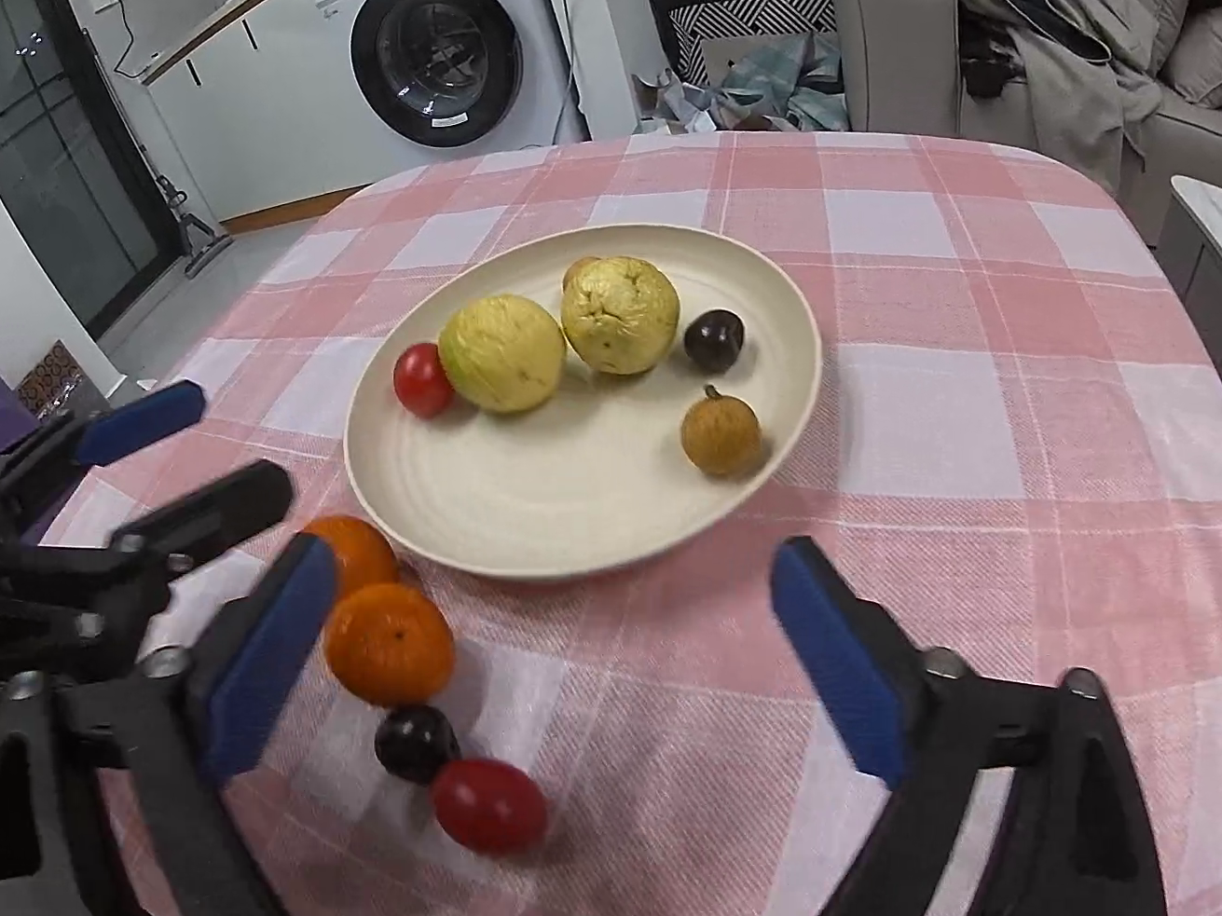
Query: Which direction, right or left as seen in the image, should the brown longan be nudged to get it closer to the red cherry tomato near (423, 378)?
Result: left
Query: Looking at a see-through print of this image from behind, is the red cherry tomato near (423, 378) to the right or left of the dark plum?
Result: right
